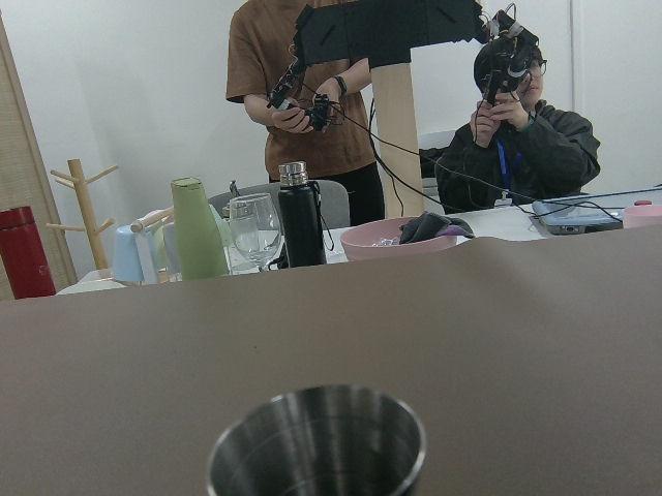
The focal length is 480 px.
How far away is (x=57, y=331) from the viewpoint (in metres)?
0.546

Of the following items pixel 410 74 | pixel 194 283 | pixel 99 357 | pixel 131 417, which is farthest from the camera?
pixel 410 74

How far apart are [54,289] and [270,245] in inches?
16.46

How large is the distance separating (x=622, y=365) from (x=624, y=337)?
0.041m

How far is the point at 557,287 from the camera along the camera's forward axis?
45.9 cm

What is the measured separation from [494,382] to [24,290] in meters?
0.795

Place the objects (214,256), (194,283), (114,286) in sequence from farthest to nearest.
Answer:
(114,286) → (214,256) → (194,283)

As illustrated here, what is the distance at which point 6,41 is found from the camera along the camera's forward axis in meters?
1.647

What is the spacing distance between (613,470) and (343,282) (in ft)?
1.175

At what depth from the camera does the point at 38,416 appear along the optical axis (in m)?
0.367

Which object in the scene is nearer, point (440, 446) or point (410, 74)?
point (440, 446)

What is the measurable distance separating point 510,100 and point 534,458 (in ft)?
3.711

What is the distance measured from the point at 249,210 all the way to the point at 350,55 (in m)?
0.615

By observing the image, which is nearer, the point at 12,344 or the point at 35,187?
the point at 12,344

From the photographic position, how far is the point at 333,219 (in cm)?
138.4

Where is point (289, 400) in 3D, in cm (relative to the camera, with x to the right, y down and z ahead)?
(-2.2, 7.9, 25.4)

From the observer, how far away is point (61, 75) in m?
2.430

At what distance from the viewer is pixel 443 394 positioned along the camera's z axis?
0.319 m

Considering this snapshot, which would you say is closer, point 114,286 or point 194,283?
point 194,283

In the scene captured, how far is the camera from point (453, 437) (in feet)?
0.908

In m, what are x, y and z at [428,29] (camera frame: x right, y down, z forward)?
(0.224, -0.512, 1.110)

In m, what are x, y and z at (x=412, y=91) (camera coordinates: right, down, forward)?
(0.192, -0.381, 1.149)

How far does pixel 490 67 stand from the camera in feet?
3.853
